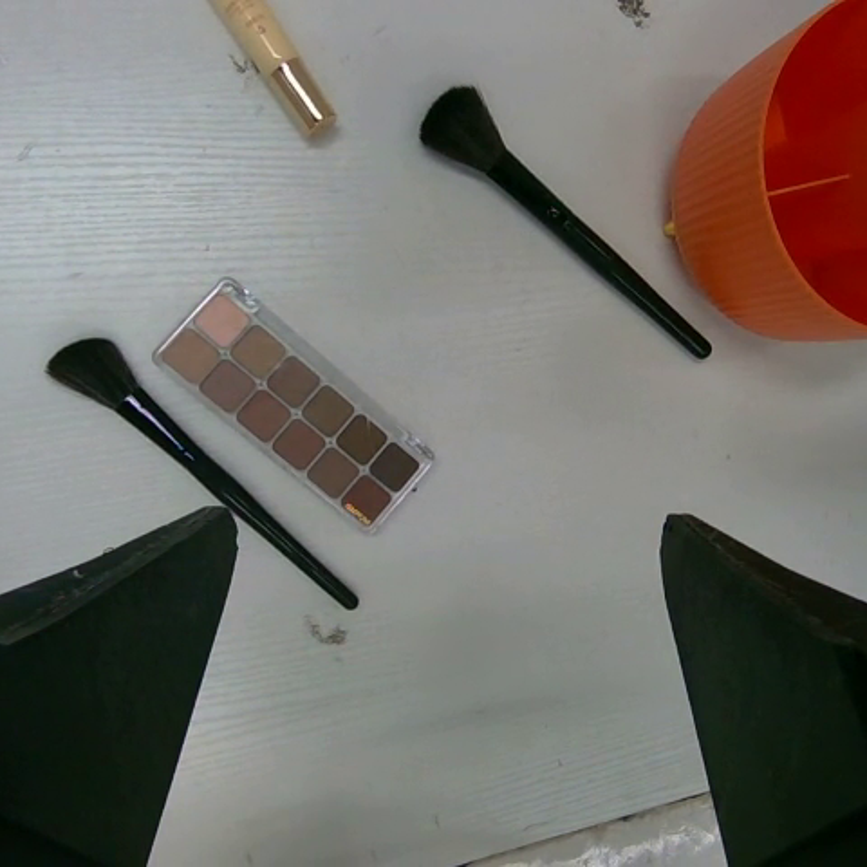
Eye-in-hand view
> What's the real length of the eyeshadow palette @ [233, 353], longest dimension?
Roughly 0.130 m at its longest.
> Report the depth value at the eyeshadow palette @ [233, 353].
0.322 m from the camera.
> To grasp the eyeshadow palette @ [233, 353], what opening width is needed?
Roughly 0.051 m.
